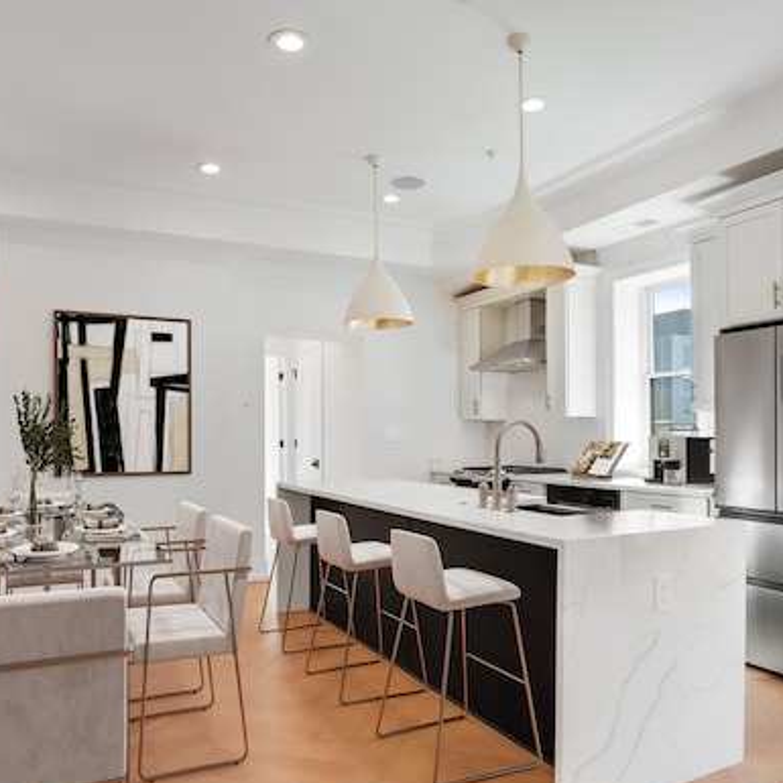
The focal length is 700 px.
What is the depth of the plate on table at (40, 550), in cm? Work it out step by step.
Edge pixels: (10, 552), (79, 549)
Physical span ~ 25.5 cm
Span in pixels = sqrt((79 - 10)**2 + (552 - 549)**2) = 69 px
Depth = focal length * physical span / span in pixels = 700 * 25.5 / 69 = 258.7 cm
